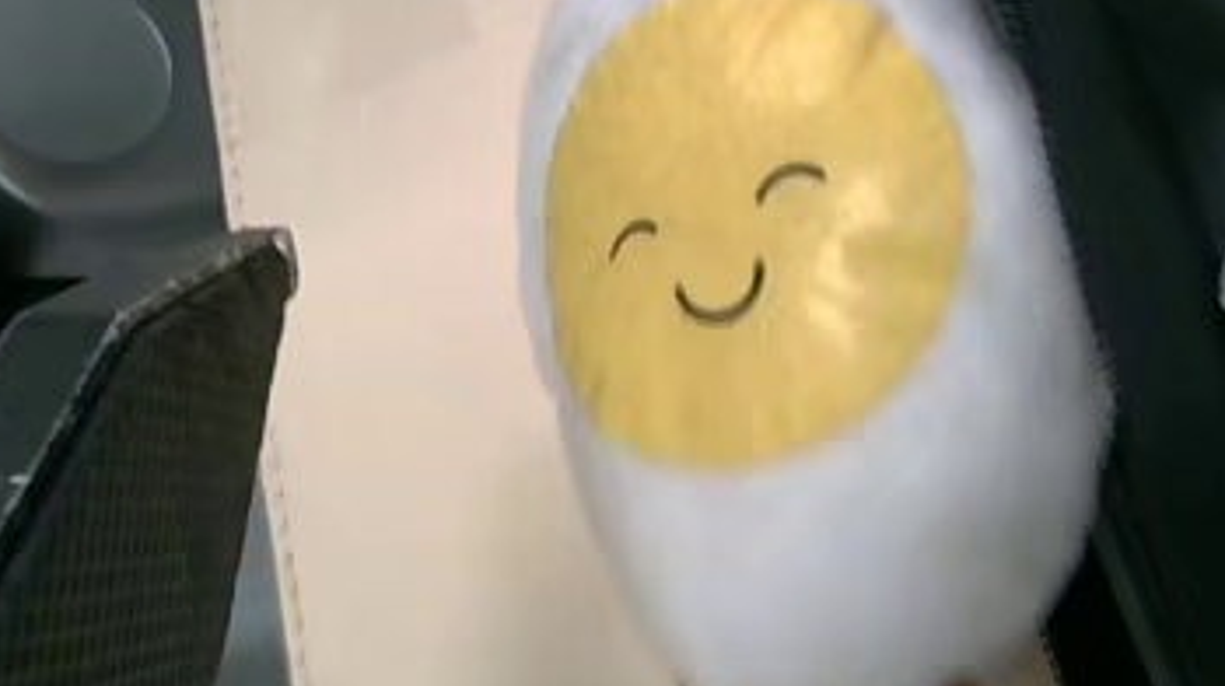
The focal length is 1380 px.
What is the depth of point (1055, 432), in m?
0.10
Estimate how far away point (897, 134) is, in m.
0.10
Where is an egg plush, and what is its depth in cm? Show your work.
Position in the image: (824, 369)
Endpoints: (593, 514), (1108, 379)
Size in pixels = √((1108 − 593)² + (514 − 379)²) = 532 px
Actual size ≈ 4.2 cm
Distance = focal length × actual size / size in pixels = 1380 × 4.2 / 532 = 10.9 cm
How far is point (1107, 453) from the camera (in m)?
0.10
